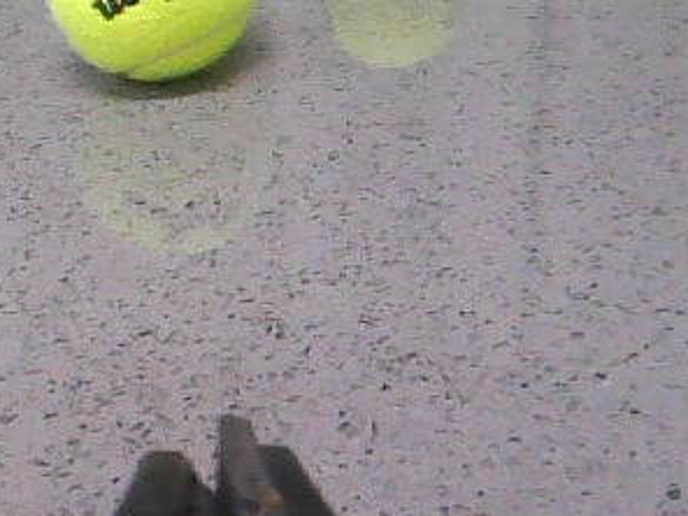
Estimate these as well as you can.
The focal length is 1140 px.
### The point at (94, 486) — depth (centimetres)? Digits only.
20.1

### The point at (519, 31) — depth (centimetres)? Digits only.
38.8

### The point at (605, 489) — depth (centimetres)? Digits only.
20.0

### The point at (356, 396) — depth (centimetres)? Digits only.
22.2

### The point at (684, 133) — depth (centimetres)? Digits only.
31.6

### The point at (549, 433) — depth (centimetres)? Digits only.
21.2

